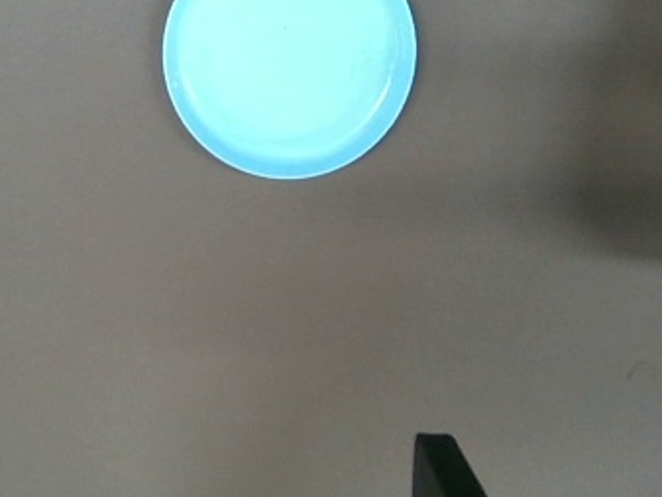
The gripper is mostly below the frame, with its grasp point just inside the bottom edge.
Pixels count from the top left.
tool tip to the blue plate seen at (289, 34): 17 inches
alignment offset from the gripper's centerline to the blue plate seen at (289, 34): 2 inches to the right, then 6 inches up
